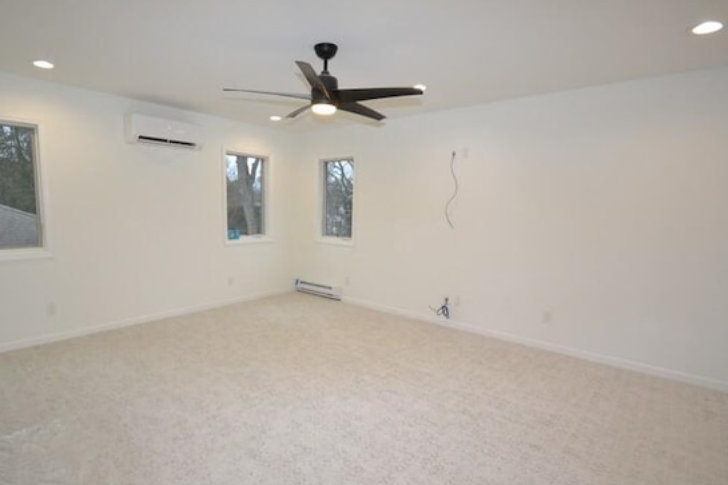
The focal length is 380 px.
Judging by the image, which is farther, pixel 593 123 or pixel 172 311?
pixel 172 311

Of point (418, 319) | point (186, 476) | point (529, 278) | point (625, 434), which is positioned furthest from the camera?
point (418, 319)

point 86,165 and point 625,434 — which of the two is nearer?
point 625,434

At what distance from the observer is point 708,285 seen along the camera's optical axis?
327cm

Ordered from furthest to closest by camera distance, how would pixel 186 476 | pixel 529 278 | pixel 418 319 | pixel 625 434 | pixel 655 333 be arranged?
pixel 418 319 > pixel 529 278 > pixel 655 333 > pixel 625 434 > pixel 186 476

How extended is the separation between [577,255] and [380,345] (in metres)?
2.11

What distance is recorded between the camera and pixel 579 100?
12.3 feet

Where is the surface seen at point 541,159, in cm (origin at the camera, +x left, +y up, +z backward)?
(-178, 83, -398)

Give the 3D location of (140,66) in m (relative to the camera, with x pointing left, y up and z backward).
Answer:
(1.86, 1.47, -3.12)

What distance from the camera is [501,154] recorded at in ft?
13.9

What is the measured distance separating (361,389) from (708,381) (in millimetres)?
2848

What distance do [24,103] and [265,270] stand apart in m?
3.36

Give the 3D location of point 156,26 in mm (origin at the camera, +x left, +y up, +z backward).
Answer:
(1330, 1384, -2406)

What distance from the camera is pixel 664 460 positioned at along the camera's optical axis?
2.29m

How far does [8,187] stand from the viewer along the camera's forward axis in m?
3.47

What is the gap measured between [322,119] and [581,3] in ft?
10.8

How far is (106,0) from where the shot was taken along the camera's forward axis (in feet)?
6.88

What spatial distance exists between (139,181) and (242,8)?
111 inches

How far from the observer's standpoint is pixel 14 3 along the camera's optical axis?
6.91 ft

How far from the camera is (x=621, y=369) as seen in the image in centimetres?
358

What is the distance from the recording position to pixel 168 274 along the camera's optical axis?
459 cm

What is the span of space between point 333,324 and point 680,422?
313 centimetres

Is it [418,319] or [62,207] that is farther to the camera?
[418,319]
